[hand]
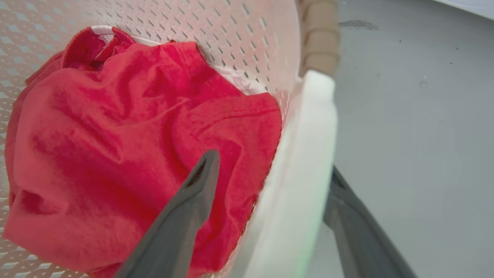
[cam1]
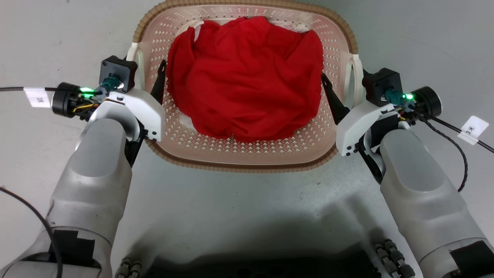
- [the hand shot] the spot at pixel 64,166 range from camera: 0.182 m.
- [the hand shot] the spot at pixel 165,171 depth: 0.187 m.
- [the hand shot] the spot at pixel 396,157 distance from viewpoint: 0.224 m.
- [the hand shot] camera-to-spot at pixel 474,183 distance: 0.210 m.
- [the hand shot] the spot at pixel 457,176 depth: 0.213 m.
